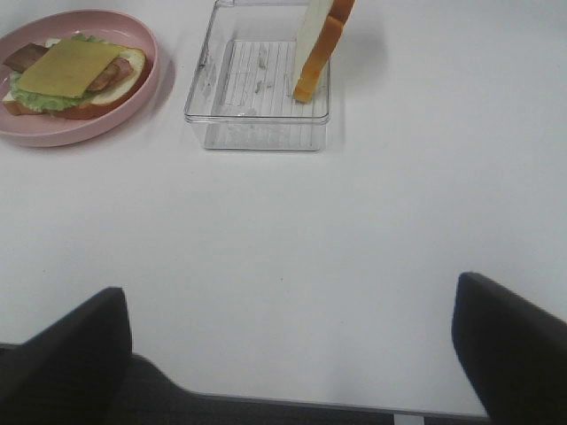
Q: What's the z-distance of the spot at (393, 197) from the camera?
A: Looks like 15.0 in.
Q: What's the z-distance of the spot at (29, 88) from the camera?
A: Looks like 17.6 in.
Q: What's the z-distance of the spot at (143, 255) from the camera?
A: Looks like 14.4 in.
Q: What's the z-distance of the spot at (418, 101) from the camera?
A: Looks like 17.5 in.
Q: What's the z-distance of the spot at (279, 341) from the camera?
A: Looks like 12.5 in.
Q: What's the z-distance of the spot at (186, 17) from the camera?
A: Looks like 21.9 in.
